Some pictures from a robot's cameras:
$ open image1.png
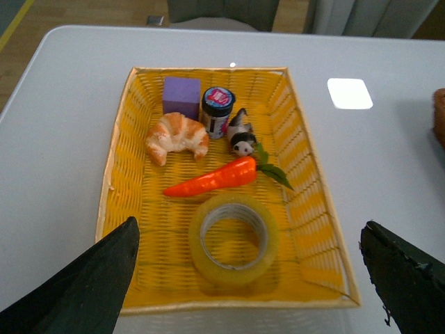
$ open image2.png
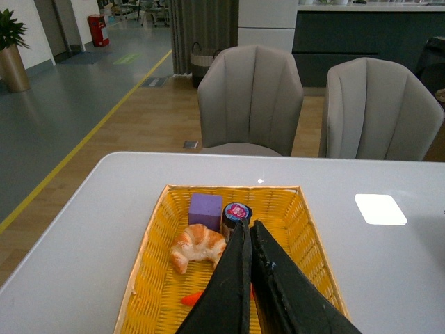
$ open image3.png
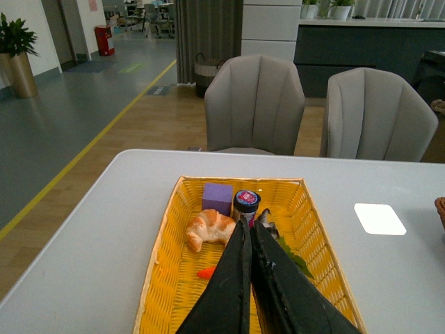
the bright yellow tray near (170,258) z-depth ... 460 millimeters
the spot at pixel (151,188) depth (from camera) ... 709 millimeters
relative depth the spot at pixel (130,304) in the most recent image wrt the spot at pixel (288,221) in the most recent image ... -152 millimeters
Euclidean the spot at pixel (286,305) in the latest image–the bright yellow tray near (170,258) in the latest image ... 427 millimeters
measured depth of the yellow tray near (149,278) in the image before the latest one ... 412 millimeters
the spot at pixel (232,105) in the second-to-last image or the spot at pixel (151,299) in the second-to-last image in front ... the spot at pixel (151,299) in the second-to-last image
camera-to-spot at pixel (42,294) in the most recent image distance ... 450 millimeters
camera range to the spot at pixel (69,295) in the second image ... 441 millimeters
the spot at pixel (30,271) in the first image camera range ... 350 millimeters
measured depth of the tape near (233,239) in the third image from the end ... 382 millimeters
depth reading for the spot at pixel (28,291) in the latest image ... 455 millimeters
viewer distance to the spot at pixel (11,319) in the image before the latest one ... 412 millimeters
